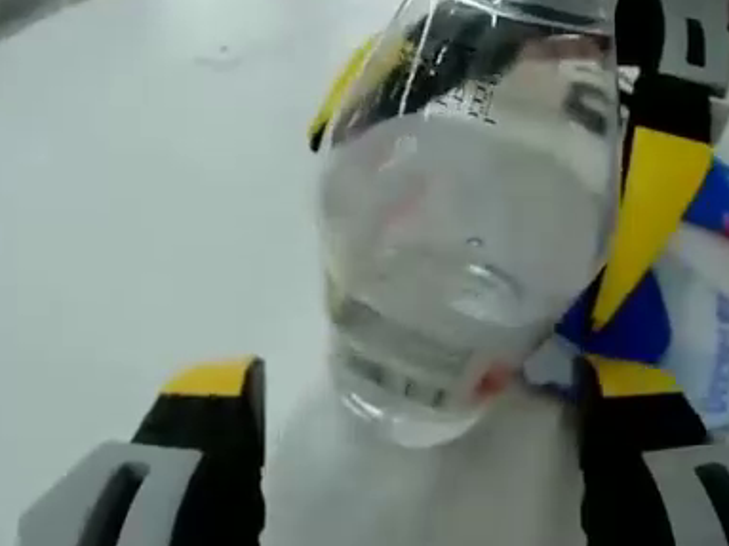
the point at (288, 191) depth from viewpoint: 23.3 centimetres.
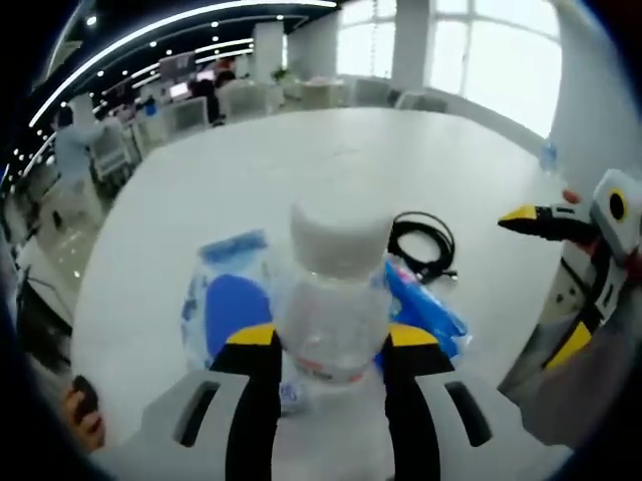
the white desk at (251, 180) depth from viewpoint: 41.5 centimetres.
